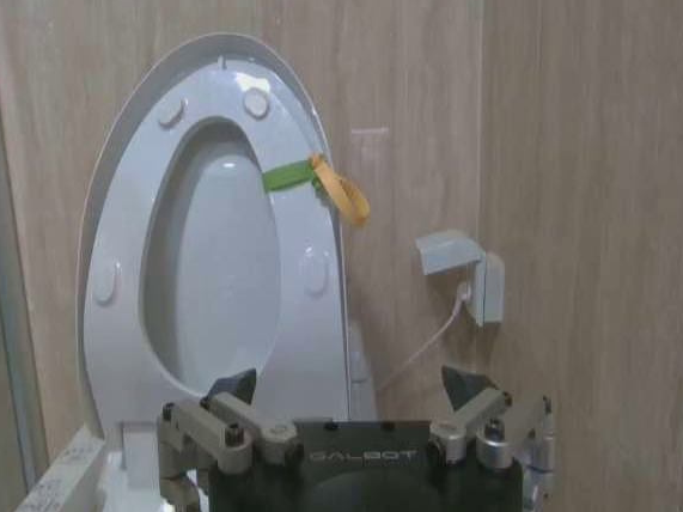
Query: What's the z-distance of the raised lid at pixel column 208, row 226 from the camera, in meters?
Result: 0.591
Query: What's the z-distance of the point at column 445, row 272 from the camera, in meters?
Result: 0.871
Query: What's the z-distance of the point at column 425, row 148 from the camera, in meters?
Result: 0.844
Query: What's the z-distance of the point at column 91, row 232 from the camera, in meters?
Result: 0.540
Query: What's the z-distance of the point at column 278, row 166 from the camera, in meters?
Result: 0.535
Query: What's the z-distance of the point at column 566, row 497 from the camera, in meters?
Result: 0.509
